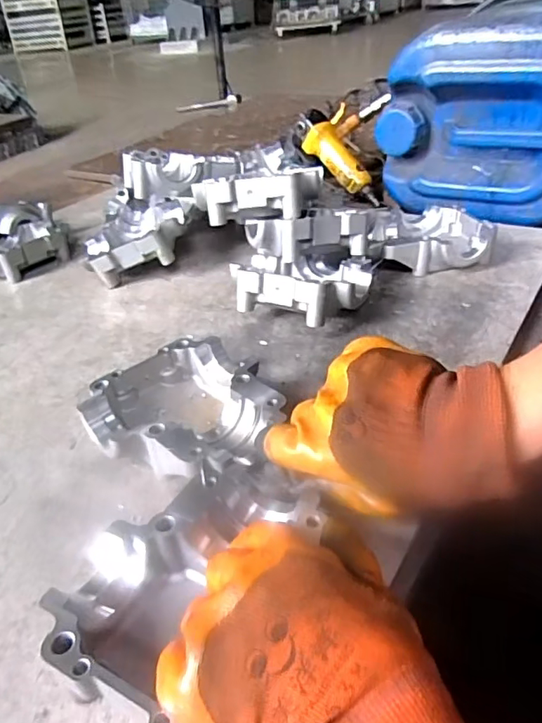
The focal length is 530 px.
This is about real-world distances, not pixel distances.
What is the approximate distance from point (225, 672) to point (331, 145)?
85.2cm

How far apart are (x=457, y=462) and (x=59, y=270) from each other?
24.54 inches

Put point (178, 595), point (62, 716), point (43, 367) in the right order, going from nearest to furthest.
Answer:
point (62, 716)
point (178, 595)
point (43, 367)

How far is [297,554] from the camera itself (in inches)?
8.76

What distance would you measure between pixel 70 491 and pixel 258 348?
22.5 centimetres

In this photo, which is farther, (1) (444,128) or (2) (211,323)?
(1) (444,128)

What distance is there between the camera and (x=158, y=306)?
0.620 meters

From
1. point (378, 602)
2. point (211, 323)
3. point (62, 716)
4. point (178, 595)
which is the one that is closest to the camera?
point (378, 602)

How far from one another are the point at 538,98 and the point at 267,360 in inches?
19.08

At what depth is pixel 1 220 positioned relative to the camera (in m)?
0.774

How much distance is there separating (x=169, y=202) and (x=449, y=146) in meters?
0.400

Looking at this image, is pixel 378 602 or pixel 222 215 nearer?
pixel 378 602

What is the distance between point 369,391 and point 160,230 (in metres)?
0.432

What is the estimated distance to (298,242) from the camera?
1.836ft

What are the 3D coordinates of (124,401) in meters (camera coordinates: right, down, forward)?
(-0.122, 0.034, 0.434)

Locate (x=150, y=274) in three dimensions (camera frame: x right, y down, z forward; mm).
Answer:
(-155, -111, 684)

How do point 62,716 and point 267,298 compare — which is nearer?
point 62,716

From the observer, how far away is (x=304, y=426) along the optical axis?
30.5cm

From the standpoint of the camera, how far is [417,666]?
196 mm

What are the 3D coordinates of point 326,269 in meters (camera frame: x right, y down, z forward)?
(0.063, -0.105, 0.626)

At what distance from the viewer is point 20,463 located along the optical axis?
16.05 inches

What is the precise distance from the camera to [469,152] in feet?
2.507

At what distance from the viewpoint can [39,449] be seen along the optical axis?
420 mm
